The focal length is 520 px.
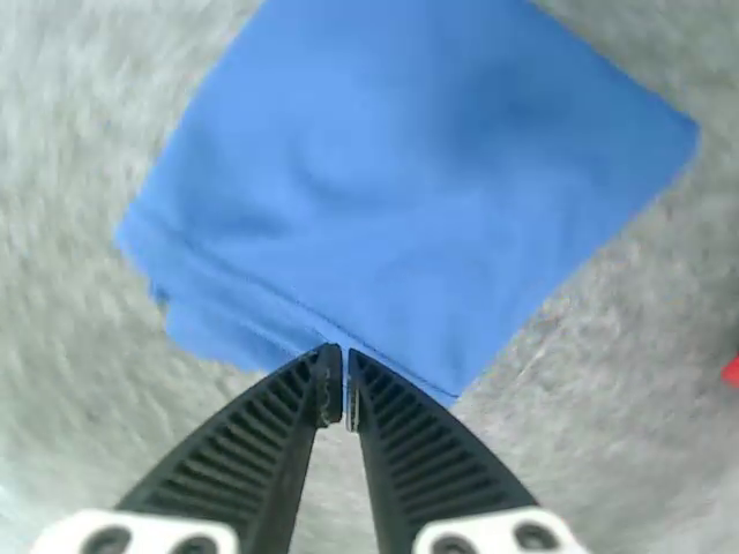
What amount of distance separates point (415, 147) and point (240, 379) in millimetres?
135

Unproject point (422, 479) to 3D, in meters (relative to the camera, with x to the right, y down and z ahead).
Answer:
(0.007, 0.035, 0.090)

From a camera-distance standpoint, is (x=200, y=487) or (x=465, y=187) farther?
(x=465, y=187)

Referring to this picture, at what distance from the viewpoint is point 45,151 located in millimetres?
222

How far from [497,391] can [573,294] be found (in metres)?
0.056

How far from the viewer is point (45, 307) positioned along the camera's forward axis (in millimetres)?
244

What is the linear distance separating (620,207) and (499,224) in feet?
0.159

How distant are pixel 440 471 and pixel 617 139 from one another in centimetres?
16.5

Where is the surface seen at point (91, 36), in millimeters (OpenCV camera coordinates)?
(-115, -96, 207)

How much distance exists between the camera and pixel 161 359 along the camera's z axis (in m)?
0.248

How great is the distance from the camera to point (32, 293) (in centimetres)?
24.2

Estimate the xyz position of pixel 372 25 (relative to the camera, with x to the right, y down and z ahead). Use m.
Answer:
(-0.003, -0.096, 0.199)

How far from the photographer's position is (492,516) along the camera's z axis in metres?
0.079

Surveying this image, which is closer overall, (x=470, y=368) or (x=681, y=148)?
(x=681, y=148)

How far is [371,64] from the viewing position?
20.3 cm

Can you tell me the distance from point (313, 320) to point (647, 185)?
0.151 metres

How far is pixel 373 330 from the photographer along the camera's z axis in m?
0.236

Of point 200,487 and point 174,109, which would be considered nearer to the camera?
point 200,487

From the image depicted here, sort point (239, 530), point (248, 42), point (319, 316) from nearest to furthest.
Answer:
point (239, 530), point (248, 42), point (319, 316)

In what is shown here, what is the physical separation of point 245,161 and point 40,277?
0.370 feet

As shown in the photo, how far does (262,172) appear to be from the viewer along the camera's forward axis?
218mm

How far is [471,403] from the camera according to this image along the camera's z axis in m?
0.244

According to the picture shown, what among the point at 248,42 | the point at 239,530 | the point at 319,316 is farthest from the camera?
the point at 319,316
